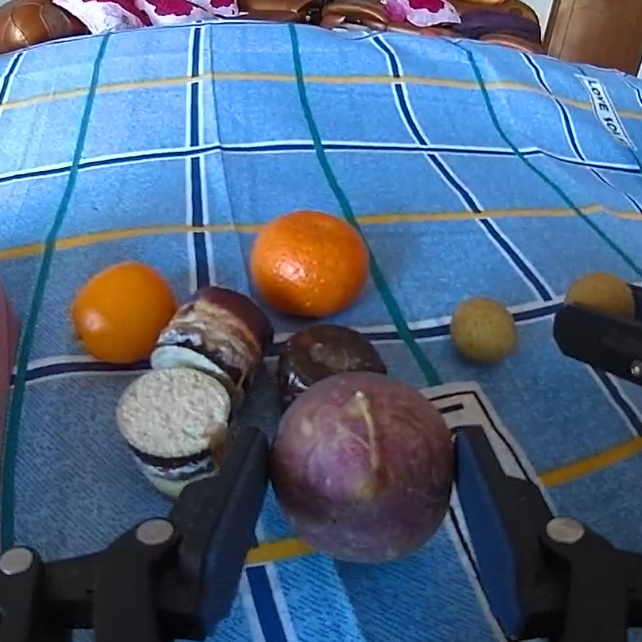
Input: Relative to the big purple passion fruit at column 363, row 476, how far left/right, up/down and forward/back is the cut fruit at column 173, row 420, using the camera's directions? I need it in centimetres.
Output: 5.0 to the left, then 0.6 up, then 2.3 forward
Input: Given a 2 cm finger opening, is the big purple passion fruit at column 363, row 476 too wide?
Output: Yes
